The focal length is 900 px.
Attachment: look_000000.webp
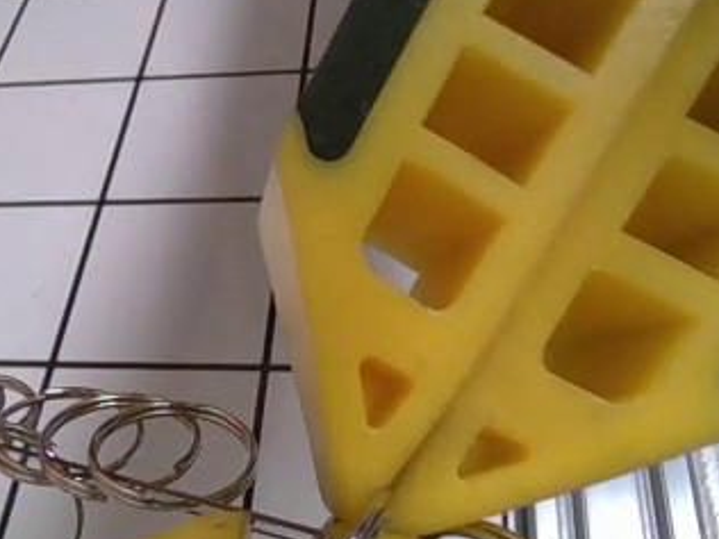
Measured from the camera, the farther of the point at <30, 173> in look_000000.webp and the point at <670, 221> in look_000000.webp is the point at <30, 173> in look_000000.webp.
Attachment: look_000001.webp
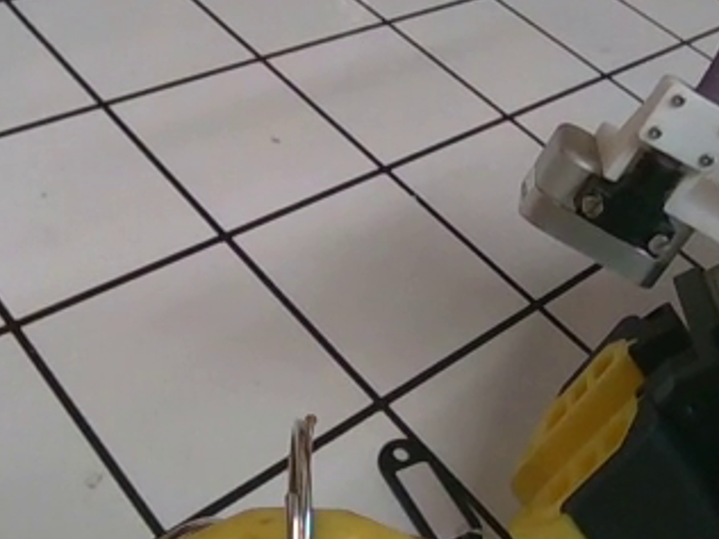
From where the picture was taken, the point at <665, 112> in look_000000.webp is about 0.081 meters away.
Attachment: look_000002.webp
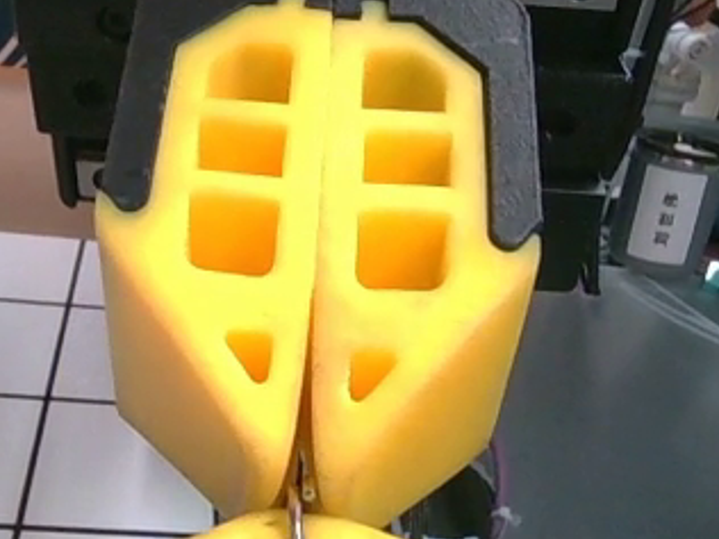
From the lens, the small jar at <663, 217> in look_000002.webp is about 0.779 meters away.
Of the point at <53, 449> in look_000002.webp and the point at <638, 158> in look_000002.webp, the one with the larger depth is the point at <638, 158> in look_000002.webp.
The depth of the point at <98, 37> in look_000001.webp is 0.461 meters.
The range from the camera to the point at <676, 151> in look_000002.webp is 0.773 meters.
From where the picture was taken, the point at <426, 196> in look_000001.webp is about 0.441 meters away.
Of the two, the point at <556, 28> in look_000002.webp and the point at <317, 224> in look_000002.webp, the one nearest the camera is the point at <317, 224> in look_000002.webp.
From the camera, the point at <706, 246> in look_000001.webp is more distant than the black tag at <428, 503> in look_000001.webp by 0.149 meters.
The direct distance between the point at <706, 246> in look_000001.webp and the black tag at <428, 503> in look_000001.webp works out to 0.232 meters.
